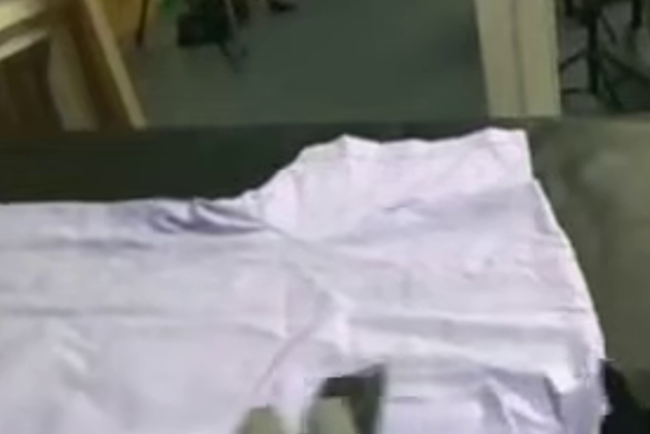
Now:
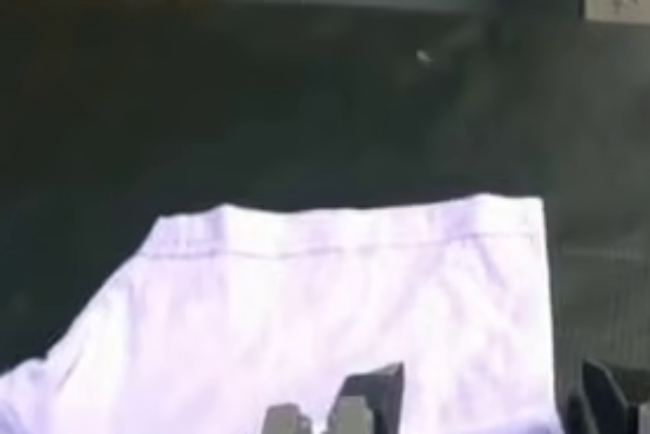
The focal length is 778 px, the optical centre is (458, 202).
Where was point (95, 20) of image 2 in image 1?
[115, 142]
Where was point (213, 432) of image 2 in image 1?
[232, 334]
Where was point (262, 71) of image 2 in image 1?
[246, 160]
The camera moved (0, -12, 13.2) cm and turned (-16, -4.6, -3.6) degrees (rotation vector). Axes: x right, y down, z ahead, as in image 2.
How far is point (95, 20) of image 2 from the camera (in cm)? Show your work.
Same point in image 1: (115, 142)
Lens distortion: small
Without the rotation = (115, 142) rotated by (16, 4.6, 3.6) degrees = (179, -103)
Parallax in y = -103 − 20 = -123 px
Pixels from centre = -103 − 202 = -305 px
Depth = (focal length × move down − pixels from centre × move ahead) ÷ parallax = (778 × (-12) − (-305) × 13.2) ÷ (-123) = (-9336 − (-4026)) ÷ (-123) = -5310 ÷ (-123) = 43.2 cm
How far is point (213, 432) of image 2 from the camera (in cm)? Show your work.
Same point in image 1: (232, 334)
Lens distortion: small
Without the rotation = (232, 334) rotated by (16, 4.6, 3.6) degrees = (299, 103)
Parallax in y = 103 − 432 = -329 px
Pixels from centre = 103 − 202 = -99 px
Depth = (focal length × move down − pixels from centre × move ahead) ÷ parallax = (778 × (-12) − (-99) × 13.2) ÷ (-329) = (-9336 − (-1306.8)) ÷ (-329) = -8029.2 ÷ (-329) = 24.4 cm
